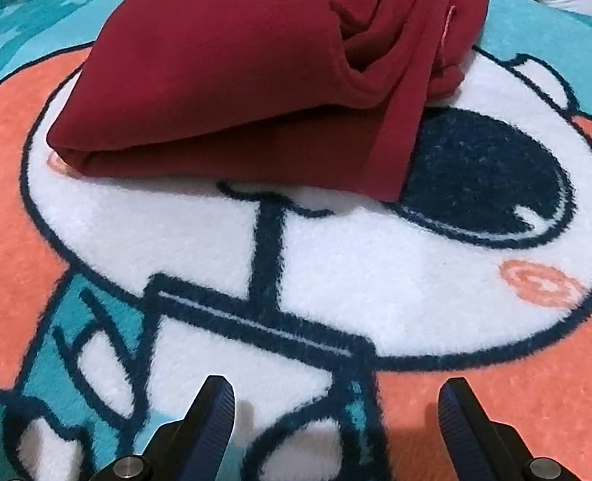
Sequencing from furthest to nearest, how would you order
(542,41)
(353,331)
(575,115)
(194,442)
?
(542,41), (575,115), (353,331), (194,442)

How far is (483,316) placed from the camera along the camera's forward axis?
0.155 meters

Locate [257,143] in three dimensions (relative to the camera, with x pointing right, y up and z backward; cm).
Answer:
(-1.7, 4.1, -17.5)

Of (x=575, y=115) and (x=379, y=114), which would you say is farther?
(x=575, y=115)

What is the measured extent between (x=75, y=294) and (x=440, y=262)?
166mm

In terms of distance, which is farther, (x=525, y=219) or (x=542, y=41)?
(x=542, y=41)

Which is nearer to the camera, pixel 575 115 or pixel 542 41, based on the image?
pixel 575 115

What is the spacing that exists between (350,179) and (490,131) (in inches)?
3.65

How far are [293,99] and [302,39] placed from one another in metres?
0.025

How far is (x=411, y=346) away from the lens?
6.01 inches

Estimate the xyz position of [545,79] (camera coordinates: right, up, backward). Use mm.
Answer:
(158, 109, -226)

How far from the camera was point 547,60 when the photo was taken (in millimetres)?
237

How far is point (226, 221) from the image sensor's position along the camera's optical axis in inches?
7.48

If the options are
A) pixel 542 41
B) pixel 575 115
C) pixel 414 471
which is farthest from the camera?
pixel 542 41

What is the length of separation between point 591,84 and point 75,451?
0.363 meters

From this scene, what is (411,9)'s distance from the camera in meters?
0.176

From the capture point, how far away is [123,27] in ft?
0.568

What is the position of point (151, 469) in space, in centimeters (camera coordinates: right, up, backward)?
(-3.1, -4.7, -7.5)

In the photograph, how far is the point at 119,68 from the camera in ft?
0.548

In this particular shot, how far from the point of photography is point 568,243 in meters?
0.166

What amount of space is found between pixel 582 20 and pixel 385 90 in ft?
0.896

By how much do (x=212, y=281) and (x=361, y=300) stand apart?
2.45 inches

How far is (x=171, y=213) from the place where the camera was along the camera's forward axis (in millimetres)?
196
